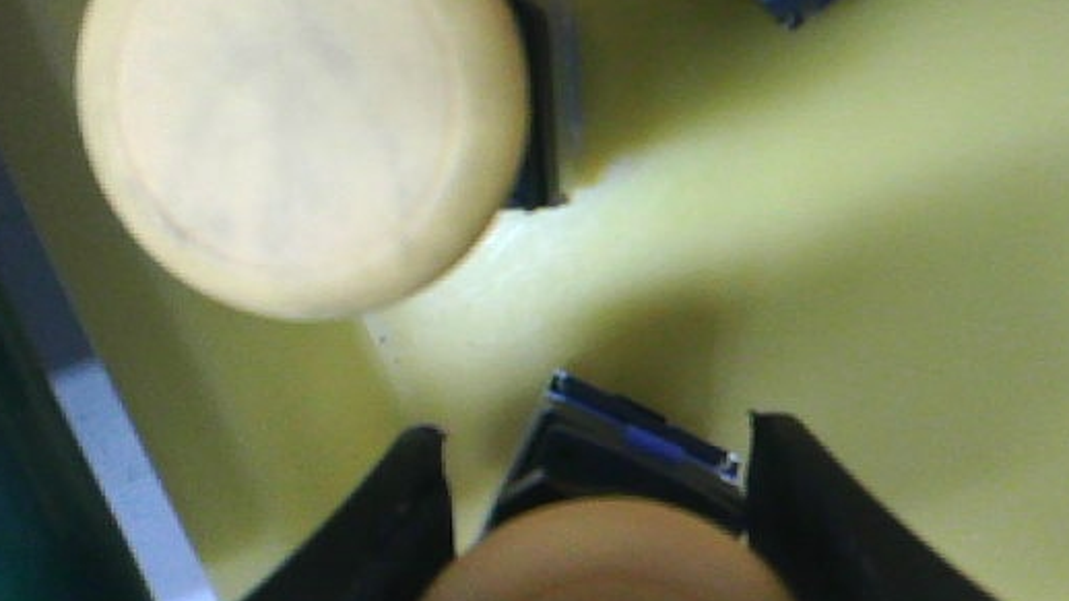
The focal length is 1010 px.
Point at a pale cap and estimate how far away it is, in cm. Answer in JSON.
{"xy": [302, 83], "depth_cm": 8.4}
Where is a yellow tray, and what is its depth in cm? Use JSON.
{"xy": [1010, 288], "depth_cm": 15.8}
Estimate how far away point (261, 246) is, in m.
0.086
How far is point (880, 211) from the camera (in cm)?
15.8
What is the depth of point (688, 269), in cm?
16.2
